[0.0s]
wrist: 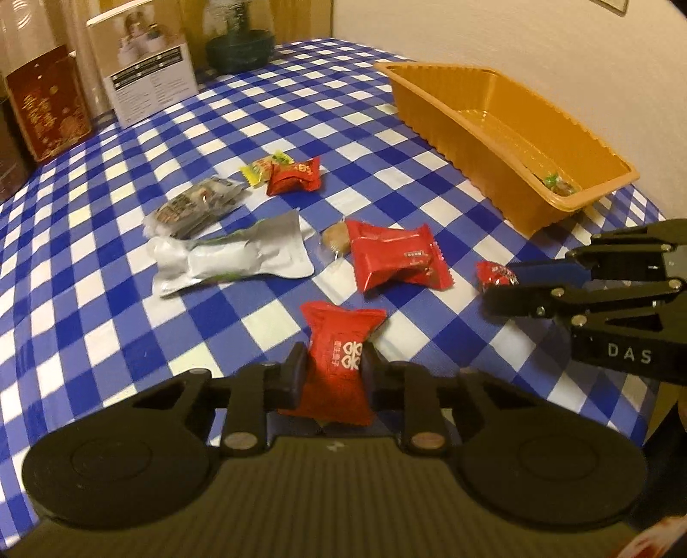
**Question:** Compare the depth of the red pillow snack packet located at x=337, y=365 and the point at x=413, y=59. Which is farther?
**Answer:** the point at x=413, y=59

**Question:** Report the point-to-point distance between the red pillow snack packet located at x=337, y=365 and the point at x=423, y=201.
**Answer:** ~17.3 cm

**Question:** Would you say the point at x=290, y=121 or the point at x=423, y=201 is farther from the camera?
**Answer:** the point at x=290, y=121

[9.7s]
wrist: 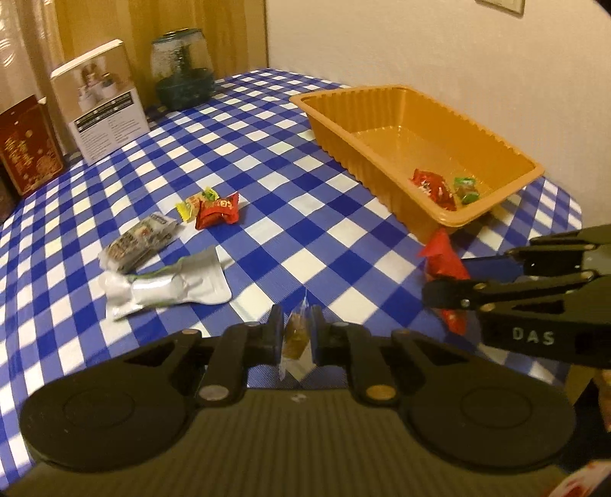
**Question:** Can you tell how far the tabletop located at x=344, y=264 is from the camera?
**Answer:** ~23.8 cm

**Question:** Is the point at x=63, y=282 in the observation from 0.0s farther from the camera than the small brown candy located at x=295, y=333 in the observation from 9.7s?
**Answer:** yes

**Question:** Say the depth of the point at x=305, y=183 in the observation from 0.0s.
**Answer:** ~25.8 cm

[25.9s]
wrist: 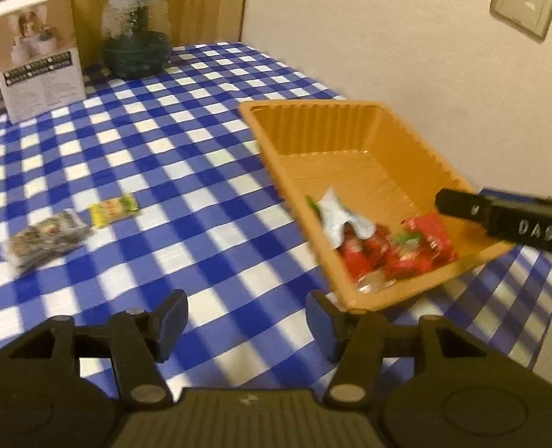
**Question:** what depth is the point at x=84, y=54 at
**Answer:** ~50.9 cm

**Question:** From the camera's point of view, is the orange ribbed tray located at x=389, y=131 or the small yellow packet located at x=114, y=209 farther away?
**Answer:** the orange ribbed tray

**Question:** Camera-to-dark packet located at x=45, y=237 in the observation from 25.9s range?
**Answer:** ~25.4 cm

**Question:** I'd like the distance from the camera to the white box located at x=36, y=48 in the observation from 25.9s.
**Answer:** ~34.2 cm

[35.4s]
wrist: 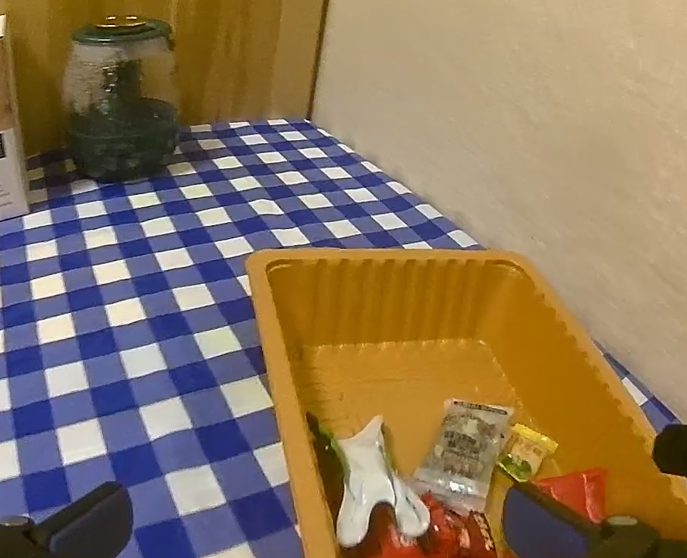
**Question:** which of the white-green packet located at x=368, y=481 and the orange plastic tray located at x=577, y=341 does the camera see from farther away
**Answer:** the orange plastic tray

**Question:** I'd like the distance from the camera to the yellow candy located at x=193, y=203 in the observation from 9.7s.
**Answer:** ~28.3 cm

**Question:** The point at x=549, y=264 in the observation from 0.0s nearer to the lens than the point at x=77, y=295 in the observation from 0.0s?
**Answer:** yes

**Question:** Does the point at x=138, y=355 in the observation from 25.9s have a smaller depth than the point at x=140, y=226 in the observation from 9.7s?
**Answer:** yes

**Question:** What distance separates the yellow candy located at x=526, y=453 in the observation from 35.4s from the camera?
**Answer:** ~32.8 cm

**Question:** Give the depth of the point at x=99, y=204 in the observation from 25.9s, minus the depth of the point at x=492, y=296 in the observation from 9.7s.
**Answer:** 18.9 cm

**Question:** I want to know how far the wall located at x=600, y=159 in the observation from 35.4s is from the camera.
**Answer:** ~42.7 cm

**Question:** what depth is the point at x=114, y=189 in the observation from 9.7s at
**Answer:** ~33.4 cm

